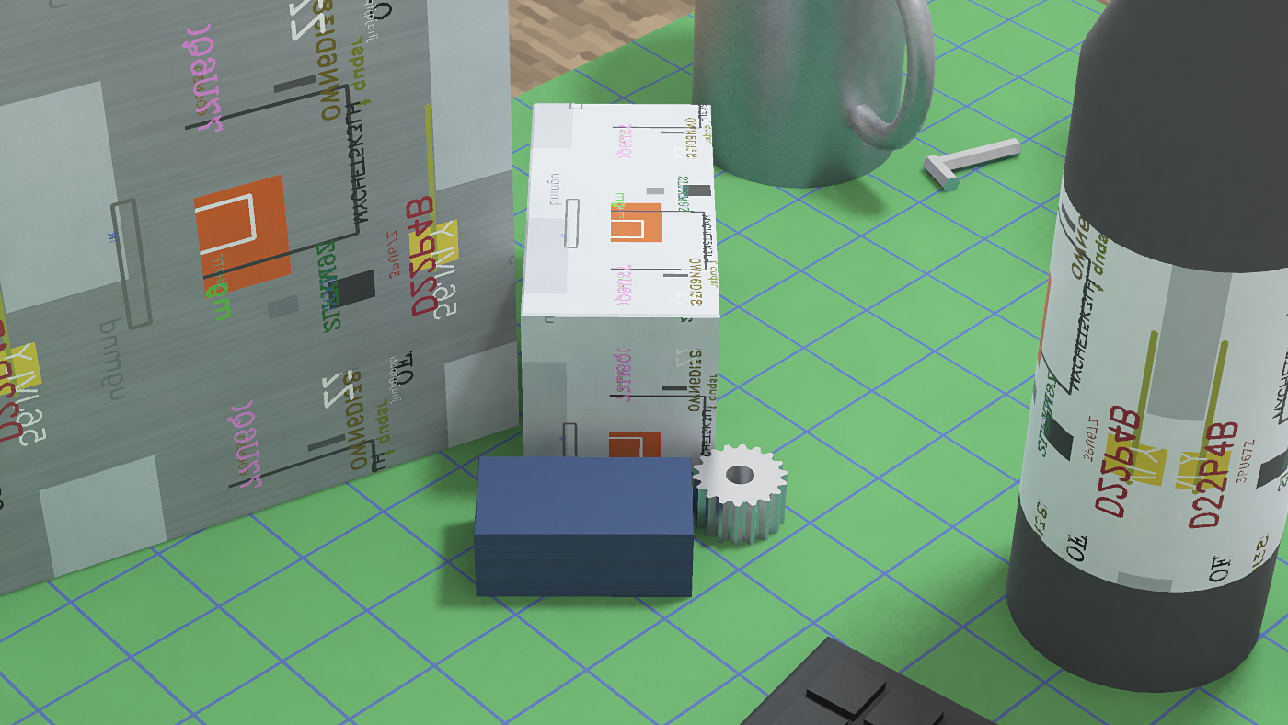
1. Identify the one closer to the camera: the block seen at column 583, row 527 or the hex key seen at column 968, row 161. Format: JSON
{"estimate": "block"}
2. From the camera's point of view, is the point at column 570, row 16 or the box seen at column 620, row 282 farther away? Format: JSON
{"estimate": "point at column 570, row 16"}
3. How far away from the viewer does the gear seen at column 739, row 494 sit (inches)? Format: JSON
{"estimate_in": 30.0}
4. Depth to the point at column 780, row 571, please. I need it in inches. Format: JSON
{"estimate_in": 29.9}
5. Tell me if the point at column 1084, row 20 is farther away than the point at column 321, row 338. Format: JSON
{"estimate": true}
